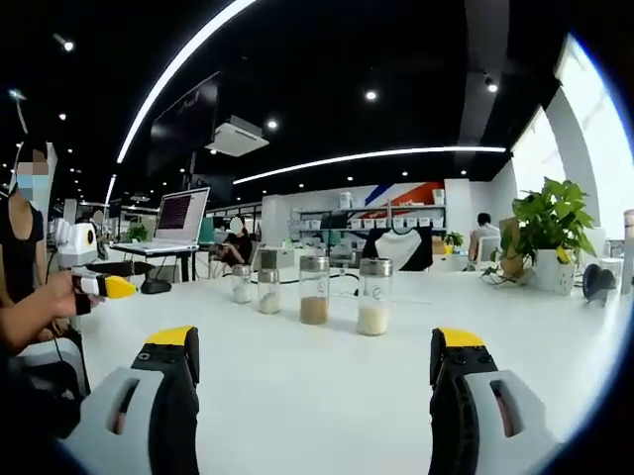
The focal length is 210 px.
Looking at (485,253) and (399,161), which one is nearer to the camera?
(485,253)

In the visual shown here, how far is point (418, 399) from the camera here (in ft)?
0.44

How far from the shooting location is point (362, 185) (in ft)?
17.87

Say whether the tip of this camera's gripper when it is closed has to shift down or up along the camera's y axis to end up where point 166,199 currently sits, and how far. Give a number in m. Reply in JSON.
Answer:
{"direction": "up", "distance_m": 0.238}

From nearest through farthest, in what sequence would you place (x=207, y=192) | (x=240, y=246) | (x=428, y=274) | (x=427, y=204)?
1. (x=207, y=192)
2. (x=428, y=274)
3. (x=240, y=246)
4. (x=427, y=204)

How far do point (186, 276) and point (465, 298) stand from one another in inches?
41.60

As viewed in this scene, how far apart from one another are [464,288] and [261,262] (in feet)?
12.30

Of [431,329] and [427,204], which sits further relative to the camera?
[427,204]

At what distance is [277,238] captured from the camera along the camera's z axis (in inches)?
226.27

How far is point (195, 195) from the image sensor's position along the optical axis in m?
0.76

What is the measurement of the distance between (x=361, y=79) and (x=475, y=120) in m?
2.02

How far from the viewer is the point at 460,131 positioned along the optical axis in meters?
2.71

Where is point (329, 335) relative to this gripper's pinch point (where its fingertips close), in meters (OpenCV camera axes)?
(0.012, 0.099, 0.175)

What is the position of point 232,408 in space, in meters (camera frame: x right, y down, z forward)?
(-0.071, 0.148, 0.126)

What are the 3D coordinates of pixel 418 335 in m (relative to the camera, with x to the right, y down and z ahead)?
(0.164, 0.156, 0.275)

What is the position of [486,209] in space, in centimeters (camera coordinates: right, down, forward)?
(403.8, -66.0, 365.2)

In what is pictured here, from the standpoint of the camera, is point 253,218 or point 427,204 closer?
point 427,204

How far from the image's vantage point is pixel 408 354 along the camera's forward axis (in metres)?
0.22

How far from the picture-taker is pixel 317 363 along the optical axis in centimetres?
21.9

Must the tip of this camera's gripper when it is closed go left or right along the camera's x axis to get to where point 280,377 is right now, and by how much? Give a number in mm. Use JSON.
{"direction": "left", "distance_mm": 47}

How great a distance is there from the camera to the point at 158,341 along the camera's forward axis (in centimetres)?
7.7

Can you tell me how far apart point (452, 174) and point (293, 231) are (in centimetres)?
455.5

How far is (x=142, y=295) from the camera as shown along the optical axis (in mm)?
383

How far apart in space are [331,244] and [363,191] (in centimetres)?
224.6

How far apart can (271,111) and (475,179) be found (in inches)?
184.66

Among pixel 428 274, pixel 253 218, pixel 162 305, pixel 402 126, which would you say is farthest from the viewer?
pixel 253 218

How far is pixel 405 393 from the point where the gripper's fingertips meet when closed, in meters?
0.12
